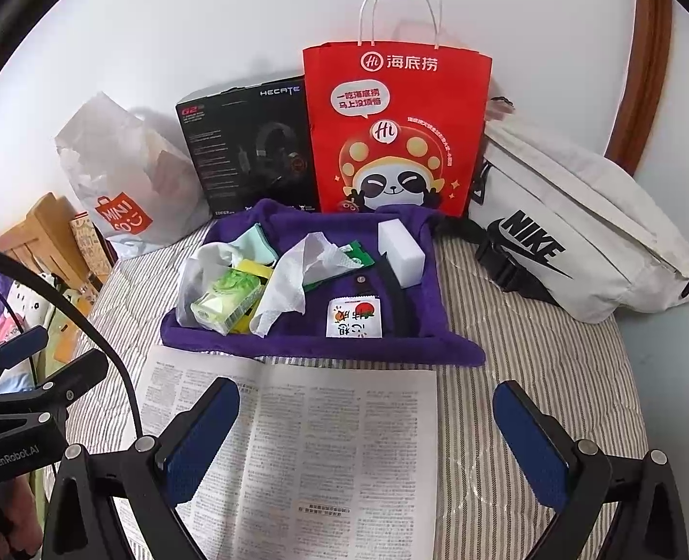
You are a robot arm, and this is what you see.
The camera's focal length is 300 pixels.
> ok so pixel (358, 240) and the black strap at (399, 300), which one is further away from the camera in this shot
Pixel (358, 240).
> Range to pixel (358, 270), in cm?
Approx. 40.1 centimeters.
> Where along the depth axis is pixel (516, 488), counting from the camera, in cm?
Approx. 20.6 centimeters.
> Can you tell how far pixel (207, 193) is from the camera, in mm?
Approx. 474 millimeters.
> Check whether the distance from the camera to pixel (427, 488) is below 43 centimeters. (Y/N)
Y.
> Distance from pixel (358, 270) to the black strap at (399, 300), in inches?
Approx. 3.0 inches.
